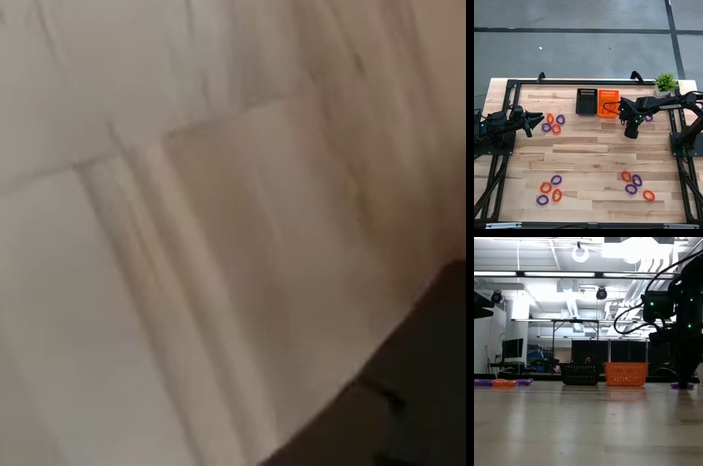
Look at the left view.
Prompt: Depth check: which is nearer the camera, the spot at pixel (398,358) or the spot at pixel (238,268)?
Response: the spot at pixel (398,358)

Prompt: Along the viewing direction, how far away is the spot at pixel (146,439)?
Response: 115 millimeters

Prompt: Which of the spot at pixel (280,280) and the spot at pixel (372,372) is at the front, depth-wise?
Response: the spot at pixel (372,372)

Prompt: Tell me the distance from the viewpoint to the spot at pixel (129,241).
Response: 106 millimeters

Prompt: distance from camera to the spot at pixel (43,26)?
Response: 100 millimeters

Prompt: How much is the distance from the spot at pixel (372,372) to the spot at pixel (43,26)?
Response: 51 millimeters

